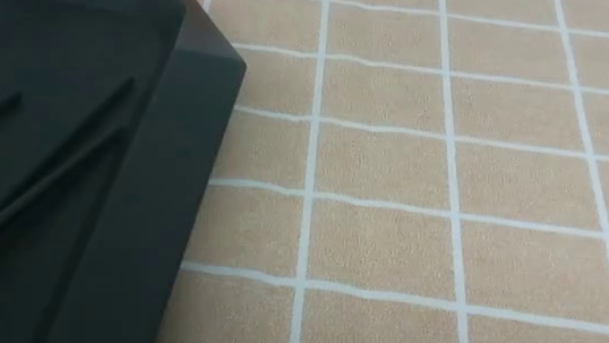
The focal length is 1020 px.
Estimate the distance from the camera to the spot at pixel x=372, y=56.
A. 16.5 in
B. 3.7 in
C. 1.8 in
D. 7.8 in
A
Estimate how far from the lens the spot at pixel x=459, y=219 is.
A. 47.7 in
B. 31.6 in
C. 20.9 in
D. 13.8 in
D
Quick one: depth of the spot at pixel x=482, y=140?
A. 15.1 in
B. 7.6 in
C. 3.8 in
A
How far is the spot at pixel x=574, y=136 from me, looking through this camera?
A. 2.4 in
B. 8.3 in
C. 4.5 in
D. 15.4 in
D
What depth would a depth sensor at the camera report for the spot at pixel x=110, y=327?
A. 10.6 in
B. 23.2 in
A
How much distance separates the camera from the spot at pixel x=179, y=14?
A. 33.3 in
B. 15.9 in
B
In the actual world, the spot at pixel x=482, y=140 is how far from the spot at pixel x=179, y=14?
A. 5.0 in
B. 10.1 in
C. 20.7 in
A
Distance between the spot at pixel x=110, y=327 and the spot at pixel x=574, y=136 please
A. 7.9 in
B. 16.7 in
A
